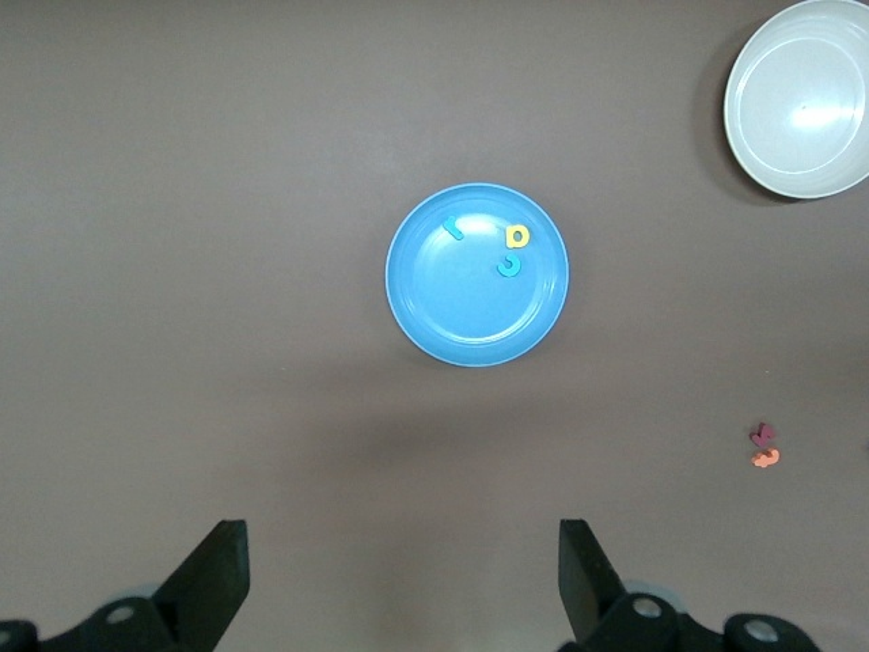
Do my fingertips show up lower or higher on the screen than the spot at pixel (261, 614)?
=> higher
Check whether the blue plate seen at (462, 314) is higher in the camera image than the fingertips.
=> yes
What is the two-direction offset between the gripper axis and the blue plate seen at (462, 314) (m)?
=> right 0.036 m and up 0.044 m
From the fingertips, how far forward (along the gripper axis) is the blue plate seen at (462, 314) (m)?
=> ~0.430 m
